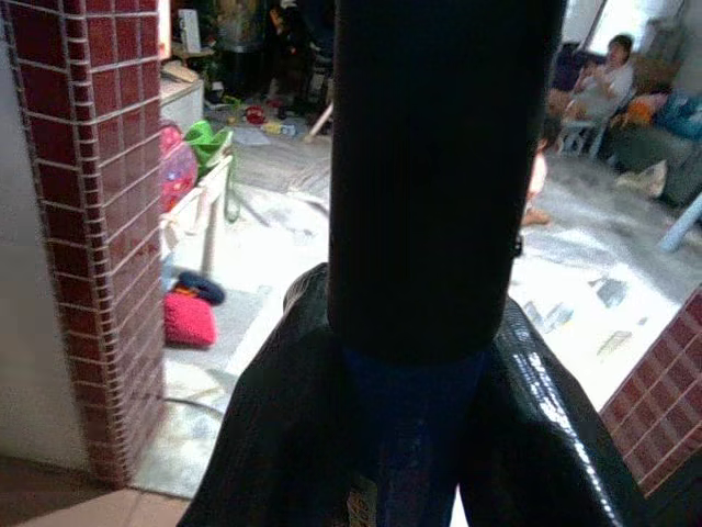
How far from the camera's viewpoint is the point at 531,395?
59 mm

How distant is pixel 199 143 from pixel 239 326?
1.553ft

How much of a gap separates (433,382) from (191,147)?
41.94 inches

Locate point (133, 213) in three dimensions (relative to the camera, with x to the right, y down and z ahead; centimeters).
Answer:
(-28.6, -5.6, 58.9)

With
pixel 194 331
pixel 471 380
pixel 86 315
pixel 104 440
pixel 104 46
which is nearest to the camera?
pixel 471 380

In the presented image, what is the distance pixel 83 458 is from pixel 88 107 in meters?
0.64

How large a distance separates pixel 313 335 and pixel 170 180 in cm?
86.9

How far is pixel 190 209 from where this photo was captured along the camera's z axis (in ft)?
3.06

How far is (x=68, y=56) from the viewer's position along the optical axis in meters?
0.41

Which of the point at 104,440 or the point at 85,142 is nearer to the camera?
the point at 85,142

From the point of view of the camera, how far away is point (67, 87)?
42.3cm

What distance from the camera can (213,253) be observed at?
123.6 cm

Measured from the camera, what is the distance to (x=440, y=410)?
0.06m

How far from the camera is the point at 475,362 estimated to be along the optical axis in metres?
0.06

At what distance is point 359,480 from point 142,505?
90.5cm

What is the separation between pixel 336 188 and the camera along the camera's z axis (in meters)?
0.06

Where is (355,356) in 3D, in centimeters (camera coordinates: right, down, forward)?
(0.1, 1.4, 6.1)

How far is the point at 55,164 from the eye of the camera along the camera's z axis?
46.6cm

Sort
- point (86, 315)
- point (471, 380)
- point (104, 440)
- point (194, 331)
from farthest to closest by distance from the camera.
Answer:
point (194, 331)
point (104, 440)
point (86, 315)
point (471, 380)

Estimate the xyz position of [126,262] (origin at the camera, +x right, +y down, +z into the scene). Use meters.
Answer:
(-0.300, 0.009, 0.598)

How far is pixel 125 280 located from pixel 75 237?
4.32 inches

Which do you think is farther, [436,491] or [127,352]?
[127,352]

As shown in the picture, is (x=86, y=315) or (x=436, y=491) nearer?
(x=436, y=491)
